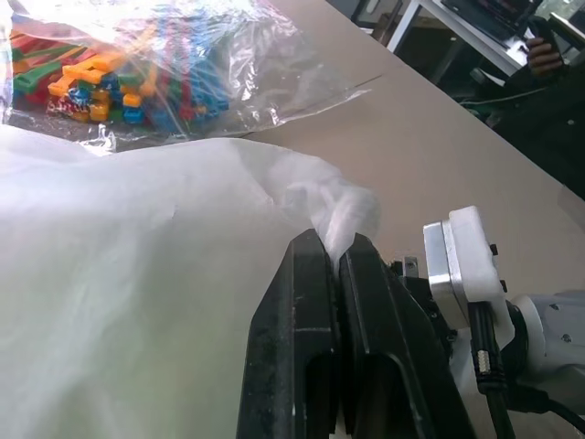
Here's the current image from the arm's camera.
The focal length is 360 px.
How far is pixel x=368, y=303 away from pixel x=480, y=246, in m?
0.105 meters
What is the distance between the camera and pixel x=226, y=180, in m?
0.111 meters
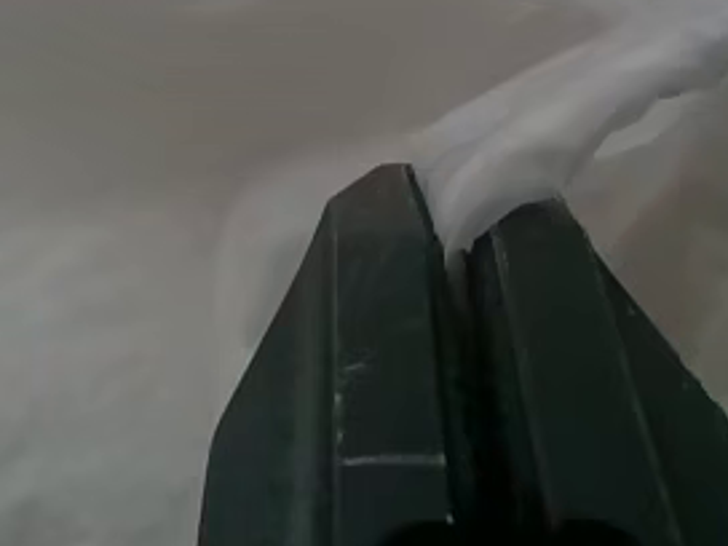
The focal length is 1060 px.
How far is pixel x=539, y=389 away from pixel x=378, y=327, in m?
0.011 meters
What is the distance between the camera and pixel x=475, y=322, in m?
0.074 meters
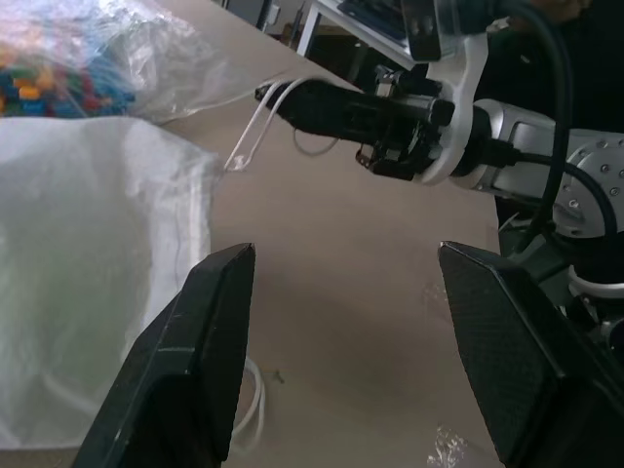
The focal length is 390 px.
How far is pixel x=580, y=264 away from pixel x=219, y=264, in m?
0.288 meters
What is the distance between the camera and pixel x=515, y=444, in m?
0.065 meters
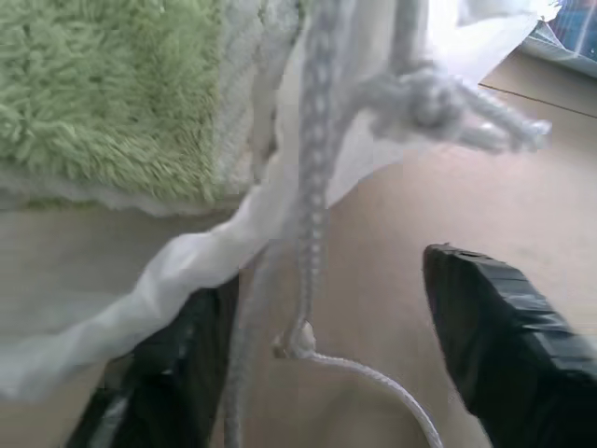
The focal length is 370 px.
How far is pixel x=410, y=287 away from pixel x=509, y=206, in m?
0.057 meters
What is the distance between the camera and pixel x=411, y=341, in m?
0.093 meters
